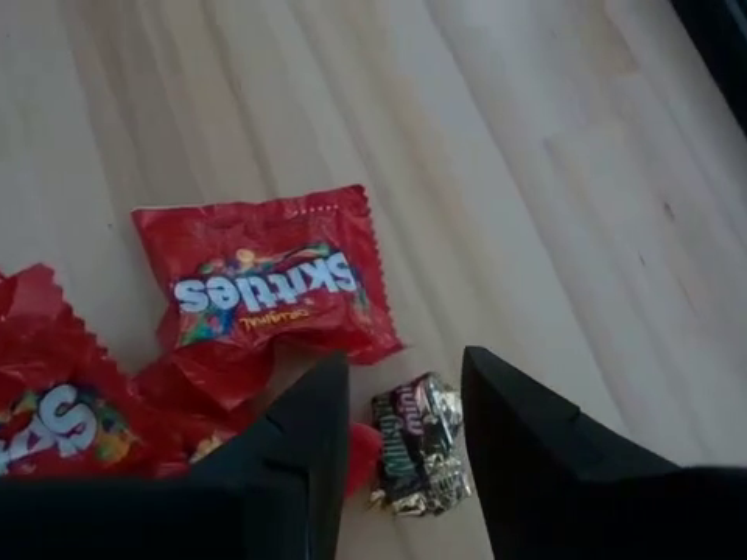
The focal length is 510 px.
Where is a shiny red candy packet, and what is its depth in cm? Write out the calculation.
Location: (266, 266)
Edge pixels: (166, 313), (378, 263)
Span in pixels = √((378 - 166)² + (313 - 263)²) = 218 px
Physical span ≈ 7.0 cm
Depth = focal length · physical span / span in pixels = 510 · 7.0 / 218 = 16.4 cm
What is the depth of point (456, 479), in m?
0.152
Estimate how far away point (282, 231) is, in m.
0.168
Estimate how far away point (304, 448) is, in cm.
6.4
